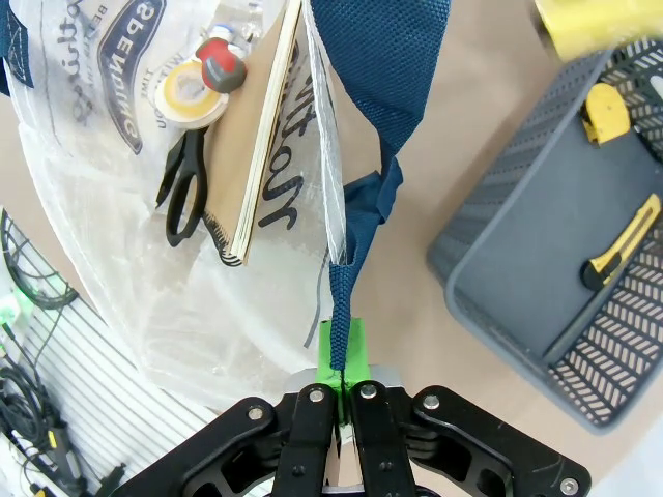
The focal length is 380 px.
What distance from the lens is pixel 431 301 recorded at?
34.7 centimetres

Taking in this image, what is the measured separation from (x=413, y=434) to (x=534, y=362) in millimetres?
238

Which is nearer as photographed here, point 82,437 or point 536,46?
point 536,46

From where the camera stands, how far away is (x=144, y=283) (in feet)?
1.17

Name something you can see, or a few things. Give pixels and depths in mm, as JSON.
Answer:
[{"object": "yellow utility knife", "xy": [623, 242], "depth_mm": 298}]

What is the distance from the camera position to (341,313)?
0.12m

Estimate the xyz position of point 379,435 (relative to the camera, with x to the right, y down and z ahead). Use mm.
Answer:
(13, 43, 86)

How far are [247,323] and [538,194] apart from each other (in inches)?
12.29

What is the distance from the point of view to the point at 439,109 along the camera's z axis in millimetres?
334

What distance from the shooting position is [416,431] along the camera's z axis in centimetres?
9.5

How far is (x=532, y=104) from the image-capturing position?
31.6 cm

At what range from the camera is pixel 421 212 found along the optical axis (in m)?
0.34

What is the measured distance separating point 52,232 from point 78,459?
1.753 ft

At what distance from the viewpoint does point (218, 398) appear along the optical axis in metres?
0.39

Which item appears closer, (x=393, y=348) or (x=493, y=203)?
(x=493, y=203)

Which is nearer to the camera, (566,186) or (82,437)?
(566,186)

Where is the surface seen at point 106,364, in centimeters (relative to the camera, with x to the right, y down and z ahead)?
(-36.6, 17.5, 54.3)

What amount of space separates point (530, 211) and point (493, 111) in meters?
0.10
